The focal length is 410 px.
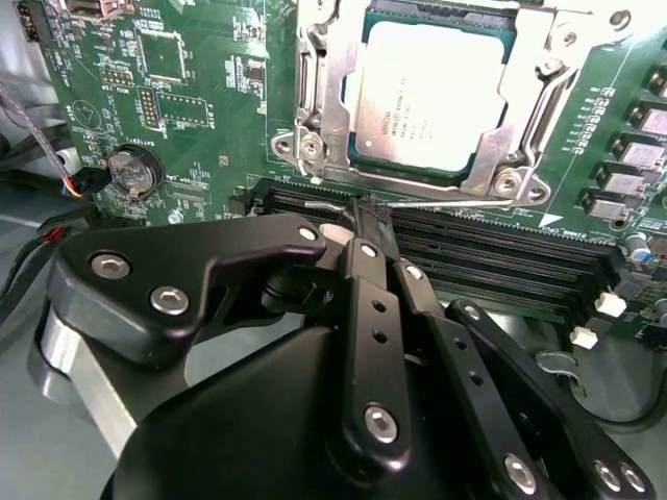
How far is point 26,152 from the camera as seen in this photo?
20.1 centimetres

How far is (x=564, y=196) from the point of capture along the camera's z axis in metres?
0.145

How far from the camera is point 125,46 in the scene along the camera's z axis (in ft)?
0.478

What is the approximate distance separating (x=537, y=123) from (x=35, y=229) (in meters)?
0.230

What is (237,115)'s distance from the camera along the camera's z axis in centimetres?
15.3

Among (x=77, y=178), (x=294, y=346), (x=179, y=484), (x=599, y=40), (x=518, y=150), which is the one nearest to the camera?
(x=179, y=484)

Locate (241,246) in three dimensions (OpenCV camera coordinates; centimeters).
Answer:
(-2.1, 0.0, 9.5)

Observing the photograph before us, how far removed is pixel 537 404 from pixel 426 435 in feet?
0.112

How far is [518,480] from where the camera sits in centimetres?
6.4

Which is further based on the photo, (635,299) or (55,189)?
(55,189)

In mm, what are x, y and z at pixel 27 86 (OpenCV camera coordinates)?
(-140, -74, 187)

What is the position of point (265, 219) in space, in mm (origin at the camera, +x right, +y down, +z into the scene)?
(-18, -8, 110)

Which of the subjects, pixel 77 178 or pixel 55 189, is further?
pixel 55 189

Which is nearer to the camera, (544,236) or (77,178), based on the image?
(544,236)

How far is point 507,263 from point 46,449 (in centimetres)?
17.5

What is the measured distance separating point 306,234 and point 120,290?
53 millimetres

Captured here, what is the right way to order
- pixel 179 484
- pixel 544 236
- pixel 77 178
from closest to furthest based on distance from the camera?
pixel 179 484 < pixel 544 236 < pixel 77 178

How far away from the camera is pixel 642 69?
0.381ft

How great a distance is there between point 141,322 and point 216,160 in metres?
0.114

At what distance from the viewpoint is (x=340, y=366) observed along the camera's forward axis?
3.00 inches

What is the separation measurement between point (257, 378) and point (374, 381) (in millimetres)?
20

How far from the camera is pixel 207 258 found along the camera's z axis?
0.282ft

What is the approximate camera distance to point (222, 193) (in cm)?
17.9
